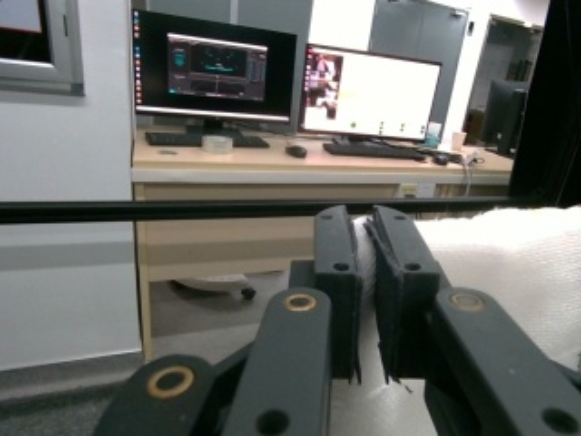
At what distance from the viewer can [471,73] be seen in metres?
4.918

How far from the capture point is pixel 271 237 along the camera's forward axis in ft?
4.737

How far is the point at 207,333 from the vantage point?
5.294 feet

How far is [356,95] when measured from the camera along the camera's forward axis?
1.679 meters

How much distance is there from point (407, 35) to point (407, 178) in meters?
3.648

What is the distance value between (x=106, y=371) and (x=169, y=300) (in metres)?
0.476

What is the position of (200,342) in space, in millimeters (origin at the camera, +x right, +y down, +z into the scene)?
(-345, 483, 1557)

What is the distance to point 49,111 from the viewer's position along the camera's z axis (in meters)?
1.042

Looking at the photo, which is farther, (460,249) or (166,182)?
(166,182)

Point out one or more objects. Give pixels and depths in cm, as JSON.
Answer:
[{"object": "cloth", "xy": [516, 273], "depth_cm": 12.2}]

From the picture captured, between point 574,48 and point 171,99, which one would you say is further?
point 171,99

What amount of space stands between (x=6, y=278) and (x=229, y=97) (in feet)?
3.127

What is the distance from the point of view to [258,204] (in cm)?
99.9

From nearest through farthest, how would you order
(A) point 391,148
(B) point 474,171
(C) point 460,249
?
(C) point 460,249 < (B) point 474,171 < (A) point 391,148

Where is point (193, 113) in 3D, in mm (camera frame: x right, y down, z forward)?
(-373, -406, 1561)

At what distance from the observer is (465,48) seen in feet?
15.704

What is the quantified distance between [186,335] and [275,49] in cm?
118.6

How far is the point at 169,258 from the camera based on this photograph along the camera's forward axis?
52.76 inches
